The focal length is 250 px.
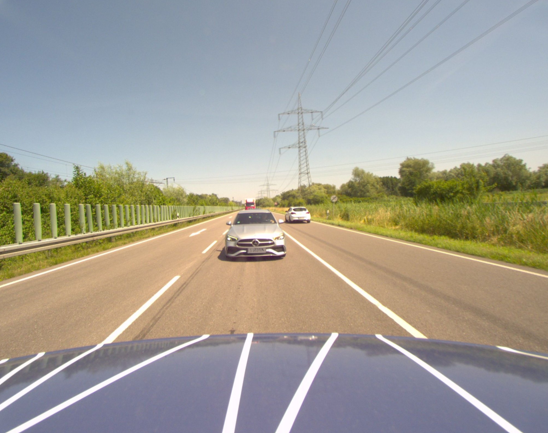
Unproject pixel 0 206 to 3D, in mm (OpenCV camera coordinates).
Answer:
(-10573, -368, 8687)

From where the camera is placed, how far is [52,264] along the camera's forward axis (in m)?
7.24

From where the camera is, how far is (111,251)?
402 inches

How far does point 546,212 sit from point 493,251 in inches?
84.2

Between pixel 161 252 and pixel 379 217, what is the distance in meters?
13.6

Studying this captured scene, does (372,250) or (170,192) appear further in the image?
(170,192)

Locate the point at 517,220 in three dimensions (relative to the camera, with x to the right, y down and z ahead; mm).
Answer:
(7516, 101, 8582)

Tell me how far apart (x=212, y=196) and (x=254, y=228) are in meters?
61.6

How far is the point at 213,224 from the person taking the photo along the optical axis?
82.9ft

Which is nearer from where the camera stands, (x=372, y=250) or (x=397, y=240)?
(x=372, y=250)

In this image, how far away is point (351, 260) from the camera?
761 cm

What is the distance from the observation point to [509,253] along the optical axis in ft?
25.2

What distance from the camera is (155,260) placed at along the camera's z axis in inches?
318

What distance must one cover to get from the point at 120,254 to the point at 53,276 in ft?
9.60

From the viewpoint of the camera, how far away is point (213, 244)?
36.4 feet

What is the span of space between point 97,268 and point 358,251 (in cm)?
846

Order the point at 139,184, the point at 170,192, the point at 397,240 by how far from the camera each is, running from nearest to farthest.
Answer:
1. the point at 397,240
2. the point at 139,184
3. the point at 170,192

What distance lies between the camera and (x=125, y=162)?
21.7m

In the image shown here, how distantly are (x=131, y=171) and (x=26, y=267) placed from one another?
55.4 ft

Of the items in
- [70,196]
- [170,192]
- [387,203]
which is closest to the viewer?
[70,196]

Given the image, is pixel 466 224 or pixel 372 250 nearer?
pixel 372 250

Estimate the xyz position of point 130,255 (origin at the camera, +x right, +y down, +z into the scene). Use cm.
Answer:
(-541, 147, 897)

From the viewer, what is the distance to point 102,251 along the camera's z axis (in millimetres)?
9714
